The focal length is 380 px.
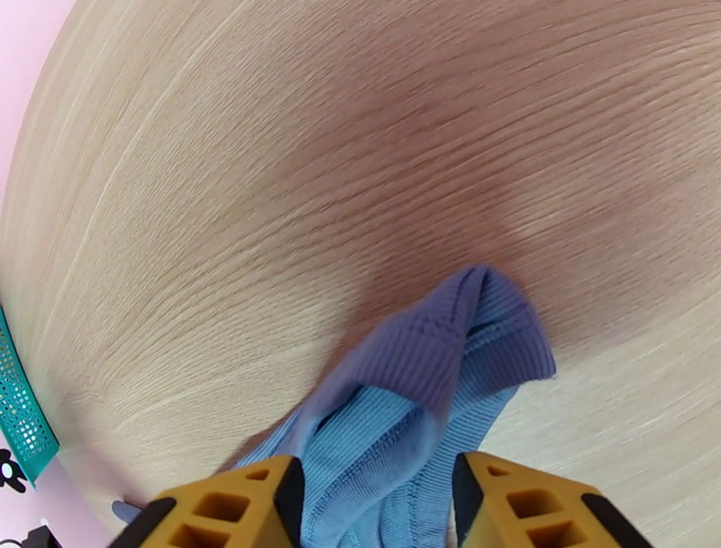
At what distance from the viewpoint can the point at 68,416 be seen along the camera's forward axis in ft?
1.030

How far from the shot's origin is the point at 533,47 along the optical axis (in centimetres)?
8.4

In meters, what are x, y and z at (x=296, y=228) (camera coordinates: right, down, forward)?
(-0.026, -0.018, 0.126)

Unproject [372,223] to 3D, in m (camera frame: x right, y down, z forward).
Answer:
(-0.001, -0.018, 0.116)

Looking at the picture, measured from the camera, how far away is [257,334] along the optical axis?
14.5 centimetres

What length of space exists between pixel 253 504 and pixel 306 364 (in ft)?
0.253

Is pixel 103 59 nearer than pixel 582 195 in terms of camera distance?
No

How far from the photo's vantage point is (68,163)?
7.07 inches

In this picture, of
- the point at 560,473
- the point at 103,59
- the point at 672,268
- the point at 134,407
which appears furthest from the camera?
the point at 134,407

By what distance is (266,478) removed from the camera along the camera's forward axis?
0.245ft

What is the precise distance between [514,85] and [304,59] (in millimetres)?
68

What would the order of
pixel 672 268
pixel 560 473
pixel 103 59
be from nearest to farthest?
pixel 672 268, pixel 560 473, pixel 103 59

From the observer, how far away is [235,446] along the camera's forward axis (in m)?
0.174

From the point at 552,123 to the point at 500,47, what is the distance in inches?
1.06

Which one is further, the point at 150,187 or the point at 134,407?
the point at 134,407

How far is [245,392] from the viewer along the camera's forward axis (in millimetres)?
158

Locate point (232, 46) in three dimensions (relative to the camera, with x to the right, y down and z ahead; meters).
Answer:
(-0.055, -0.091, 0.116)

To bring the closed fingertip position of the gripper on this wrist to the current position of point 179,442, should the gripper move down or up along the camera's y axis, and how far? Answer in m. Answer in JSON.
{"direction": "down", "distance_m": 0.051}

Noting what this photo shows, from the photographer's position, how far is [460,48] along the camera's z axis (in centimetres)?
9.1

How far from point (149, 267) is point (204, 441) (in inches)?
3.98

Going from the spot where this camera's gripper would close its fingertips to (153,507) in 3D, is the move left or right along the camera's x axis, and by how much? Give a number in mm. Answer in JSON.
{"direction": "left", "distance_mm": 47}

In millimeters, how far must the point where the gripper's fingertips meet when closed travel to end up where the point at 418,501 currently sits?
53

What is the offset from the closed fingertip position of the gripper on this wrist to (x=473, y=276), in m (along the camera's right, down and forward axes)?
(0.025, -0.051, 0.011)

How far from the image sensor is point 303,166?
0.119 metres

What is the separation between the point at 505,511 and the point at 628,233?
0.080 metres

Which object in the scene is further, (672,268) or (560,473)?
(560,473)

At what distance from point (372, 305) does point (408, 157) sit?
48 millimetres
